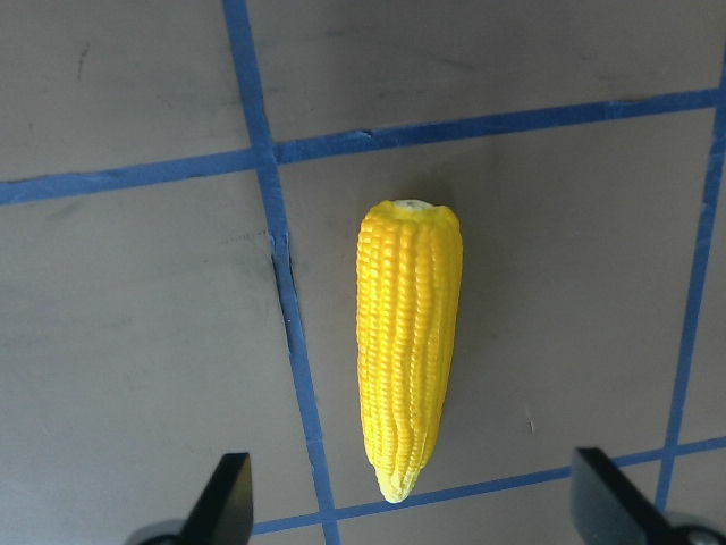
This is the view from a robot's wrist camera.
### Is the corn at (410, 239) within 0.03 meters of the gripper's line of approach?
Nope

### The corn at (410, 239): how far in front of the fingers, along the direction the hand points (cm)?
Approximately 8.1 centimeters.

